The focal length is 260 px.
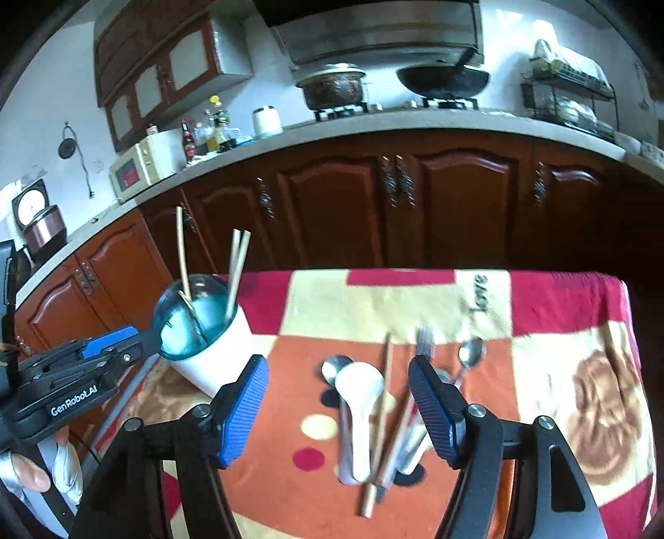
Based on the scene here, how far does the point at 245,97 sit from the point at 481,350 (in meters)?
1.498

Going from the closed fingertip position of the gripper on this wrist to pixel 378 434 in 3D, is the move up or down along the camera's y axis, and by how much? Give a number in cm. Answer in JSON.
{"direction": "down", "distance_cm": 10.9}

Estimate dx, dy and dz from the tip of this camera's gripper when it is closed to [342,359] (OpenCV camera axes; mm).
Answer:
(8, 44, 185)

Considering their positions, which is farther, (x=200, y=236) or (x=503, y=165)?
(x=200, y=236)

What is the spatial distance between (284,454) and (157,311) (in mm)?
231

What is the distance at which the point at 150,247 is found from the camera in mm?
1046

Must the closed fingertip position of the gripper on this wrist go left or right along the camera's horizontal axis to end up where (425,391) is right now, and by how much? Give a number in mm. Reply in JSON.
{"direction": "right", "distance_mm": 35}

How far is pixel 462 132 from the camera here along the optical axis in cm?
49.4

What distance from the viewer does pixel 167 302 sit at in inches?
11.10

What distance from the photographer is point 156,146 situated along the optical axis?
95.3cm

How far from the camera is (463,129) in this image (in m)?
0.486

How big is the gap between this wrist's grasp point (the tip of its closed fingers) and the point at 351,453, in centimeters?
16.0

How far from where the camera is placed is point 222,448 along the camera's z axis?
62mm

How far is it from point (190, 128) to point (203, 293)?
1200mm

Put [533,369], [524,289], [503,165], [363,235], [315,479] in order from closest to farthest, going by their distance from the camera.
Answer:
[315,479], [533,369], [524,289], [503,165], [363,235]

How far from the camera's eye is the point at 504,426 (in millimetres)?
65

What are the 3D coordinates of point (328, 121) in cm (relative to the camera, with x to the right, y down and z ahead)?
(-1.6, -45.8, 56.3)

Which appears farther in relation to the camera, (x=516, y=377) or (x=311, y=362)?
(x=311, y=362)

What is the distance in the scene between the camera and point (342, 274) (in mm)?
393

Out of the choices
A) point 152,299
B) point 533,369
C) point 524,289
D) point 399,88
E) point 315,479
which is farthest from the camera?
point 152,299

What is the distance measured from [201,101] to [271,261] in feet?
3.737

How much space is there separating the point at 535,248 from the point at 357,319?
663 millimetres

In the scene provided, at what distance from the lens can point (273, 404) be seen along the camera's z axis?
29.5cm

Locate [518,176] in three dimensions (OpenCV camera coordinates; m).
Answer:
(0.499, -0.322, 0.505)

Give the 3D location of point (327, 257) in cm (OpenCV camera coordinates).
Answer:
(-2.4, -12.8, 86.7)

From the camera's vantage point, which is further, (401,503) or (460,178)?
(460,178)

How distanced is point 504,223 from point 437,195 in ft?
0.721
